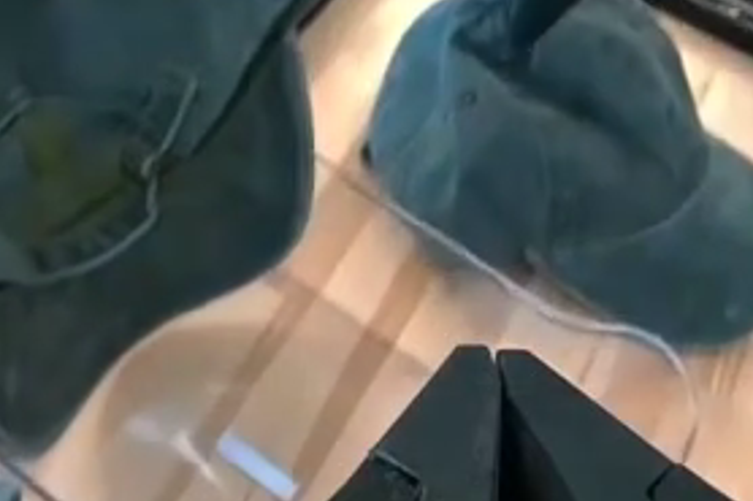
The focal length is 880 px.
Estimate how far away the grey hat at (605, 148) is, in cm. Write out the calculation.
Physical span ≈ 13.9 cm
Edges: (543, 274), (664, 32)
Apparent span = √((664 - 543)² + (274 - 32)²) = 271 px
Depth = focal length × physical span / apparent span = 880 × 13.9 / 271 = 45.1 cm
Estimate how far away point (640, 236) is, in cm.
44.1
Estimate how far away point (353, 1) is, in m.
0.547
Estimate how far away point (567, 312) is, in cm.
45.6
